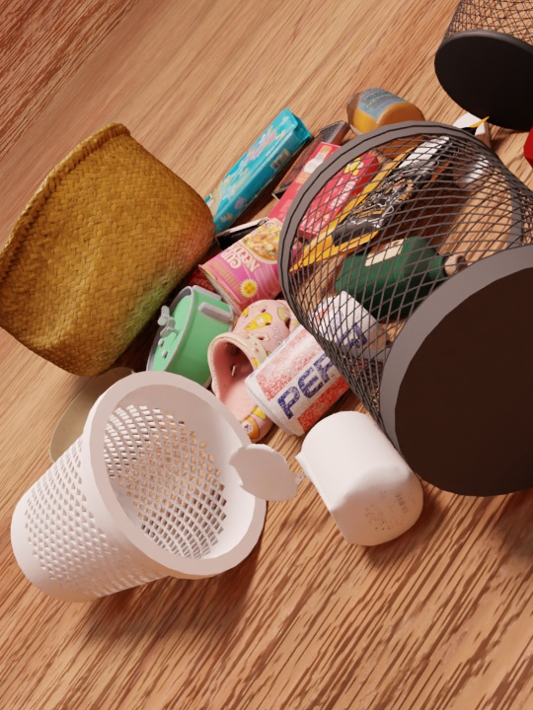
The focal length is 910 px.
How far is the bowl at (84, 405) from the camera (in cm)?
113.4
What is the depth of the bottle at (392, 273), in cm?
89.0
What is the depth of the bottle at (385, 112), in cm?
114.8
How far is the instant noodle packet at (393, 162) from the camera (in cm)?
99.7
